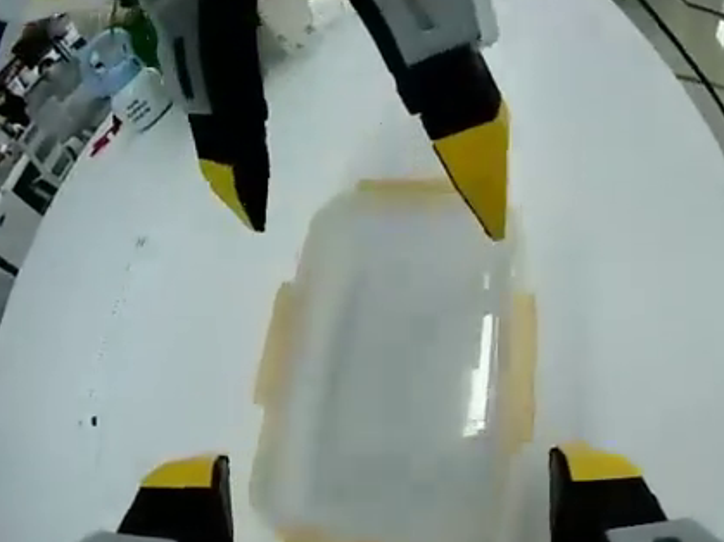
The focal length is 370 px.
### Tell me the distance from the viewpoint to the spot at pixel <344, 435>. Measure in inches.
8.0

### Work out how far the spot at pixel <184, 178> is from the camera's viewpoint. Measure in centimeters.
40.3

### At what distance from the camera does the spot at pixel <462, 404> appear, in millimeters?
191

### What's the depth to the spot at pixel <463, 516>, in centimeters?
16.0

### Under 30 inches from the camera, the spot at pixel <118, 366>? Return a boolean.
True

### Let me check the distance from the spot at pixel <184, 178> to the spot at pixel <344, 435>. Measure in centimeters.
35.8

